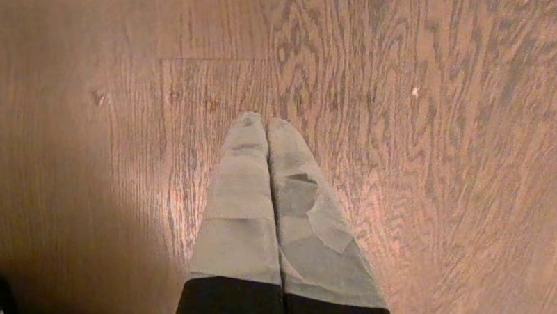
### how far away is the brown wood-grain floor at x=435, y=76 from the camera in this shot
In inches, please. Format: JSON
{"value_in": 21.6}

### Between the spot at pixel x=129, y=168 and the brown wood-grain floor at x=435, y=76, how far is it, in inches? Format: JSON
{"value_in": 15.0}

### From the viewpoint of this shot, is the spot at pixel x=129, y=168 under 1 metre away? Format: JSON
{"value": true}

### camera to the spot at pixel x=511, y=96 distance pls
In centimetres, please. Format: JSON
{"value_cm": 57.3}

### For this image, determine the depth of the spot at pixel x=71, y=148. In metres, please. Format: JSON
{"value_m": 0.514}

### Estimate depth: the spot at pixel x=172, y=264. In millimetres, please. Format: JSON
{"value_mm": 598}

